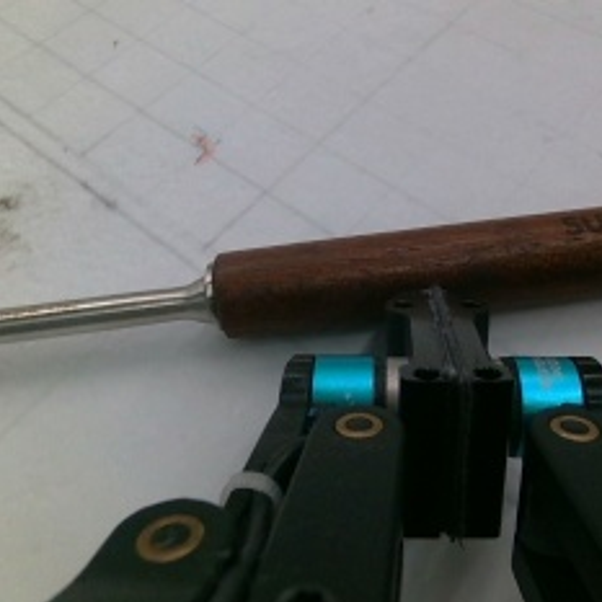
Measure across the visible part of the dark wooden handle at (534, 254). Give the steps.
Real size ~ 1.7 cm
Edge pixels: (530, 215), (540, 300)
Size in pixels = sqrt((540 - 530)**2 + (300 - 215)**2) = 86 px
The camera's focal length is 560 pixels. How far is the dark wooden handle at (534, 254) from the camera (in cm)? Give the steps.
Distance = focal length * real size / size in pixels = 560 * 1.7 / 86 = 11.1 cm
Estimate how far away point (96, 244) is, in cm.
12.9
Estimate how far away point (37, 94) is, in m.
0.155
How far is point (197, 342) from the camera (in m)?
0.117
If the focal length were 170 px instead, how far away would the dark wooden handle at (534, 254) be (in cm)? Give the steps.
Distance = focal length * real size / size in pixels = 170 * 1.7 / 86 = 3.4 cm
